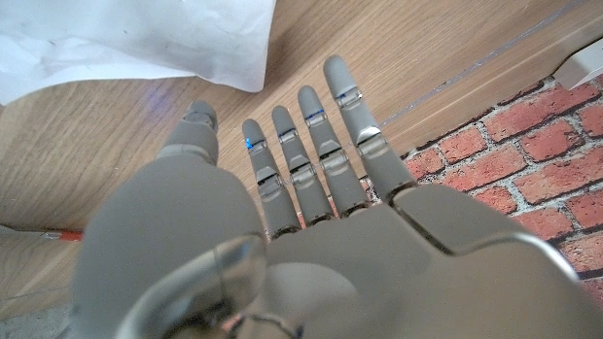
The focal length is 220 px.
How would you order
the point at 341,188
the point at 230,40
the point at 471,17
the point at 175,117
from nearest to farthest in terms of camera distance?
the point at 341,188 → the point at 230,40 → the point at 175,117 → the point at 471,17

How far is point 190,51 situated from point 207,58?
0.039 ft

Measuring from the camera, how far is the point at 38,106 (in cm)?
14.0

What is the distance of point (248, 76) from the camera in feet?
0.588

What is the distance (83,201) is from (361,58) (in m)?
0.344

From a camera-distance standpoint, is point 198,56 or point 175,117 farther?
point 175,117

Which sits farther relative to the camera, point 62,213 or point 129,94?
point 62,213

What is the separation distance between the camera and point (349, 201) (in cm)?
10.3

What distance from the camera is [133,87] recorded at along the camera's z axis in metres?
0.155

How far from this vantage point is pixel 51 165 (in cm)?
18.5

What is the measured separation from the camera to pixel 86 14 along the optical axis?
0.365 feet

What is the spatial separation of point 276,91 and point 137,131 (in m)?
0.129

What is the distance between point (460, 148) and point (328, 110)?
441 mm

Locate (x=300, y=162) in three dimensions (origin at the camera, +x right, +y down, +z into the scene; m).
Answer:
(-0.001, -0.004, 0.128)

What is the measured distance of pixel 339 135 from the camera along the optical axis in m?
0.343

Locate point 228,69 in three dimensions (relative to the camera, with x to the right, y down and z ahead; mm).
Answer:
(-57, -71, 168)

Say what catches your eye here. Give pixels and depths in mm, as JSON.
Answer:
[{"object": "paper", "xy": [126, 32], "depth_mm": 124}]

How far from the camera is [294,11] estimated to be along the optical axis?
5.95 inches
